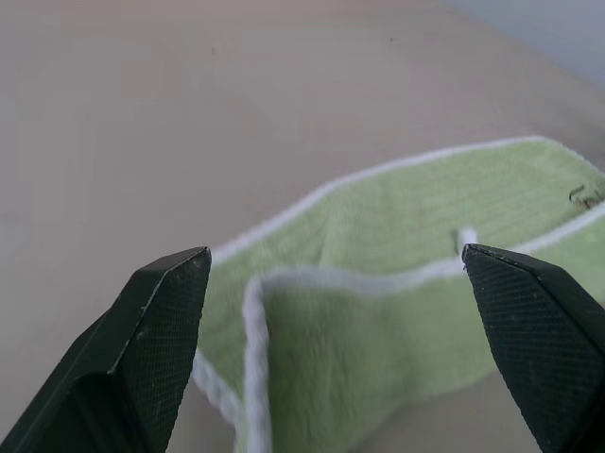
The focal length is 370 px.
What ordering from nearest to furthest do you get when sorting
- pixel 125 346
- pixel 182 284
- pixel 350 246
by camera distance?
pixel 125 346 < pixel 182 284 < pixel 350 246

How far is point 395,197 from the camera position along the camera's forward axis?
23.1 centimetres

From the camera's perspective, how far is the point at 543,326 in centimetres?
7.0

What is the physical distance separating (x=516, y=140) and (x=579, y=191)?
0.200 feet

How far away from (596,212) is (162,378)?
0.296 meters

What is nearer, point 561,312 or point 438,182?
point 561,312

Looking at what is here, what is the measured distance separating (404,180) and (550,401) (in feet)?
0.618

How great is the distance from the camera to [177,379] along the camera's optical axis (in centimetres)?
7.7

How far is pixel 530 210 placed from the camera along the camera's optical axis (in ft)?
0.823

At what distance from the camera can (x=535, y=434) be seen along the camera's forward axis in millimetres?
73

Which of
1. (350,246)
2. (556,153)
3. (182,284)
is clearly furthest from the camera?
(556,153)

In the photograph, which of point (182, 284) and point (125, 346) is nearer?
point (125, 346)

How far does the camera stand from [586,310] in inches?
2.55

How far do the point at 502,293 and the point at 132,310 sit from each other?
3.08 inches

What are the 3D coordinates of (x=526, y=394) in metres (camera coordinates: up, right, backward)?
(-0.034, 0.046, -0.075)

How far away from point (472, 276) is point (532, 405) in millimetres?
38

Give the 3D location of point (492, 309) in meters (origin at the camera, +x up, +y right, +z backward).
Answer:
(-0.020, 0.046, -0.089)

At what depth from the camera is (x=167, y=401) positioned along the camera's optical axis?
7.2cm

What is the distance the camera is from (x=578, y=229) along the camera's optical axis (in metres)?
0.240

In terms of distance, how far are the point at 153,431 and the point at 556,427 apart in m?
0.073

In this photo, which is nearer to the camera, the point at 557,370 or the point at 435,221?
the point at 557,370

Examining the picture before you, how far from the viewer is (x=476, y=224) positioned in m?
0.231

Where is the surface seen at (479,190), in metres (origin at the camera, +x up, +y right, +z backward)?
(0.026, 0.123, -0.255)
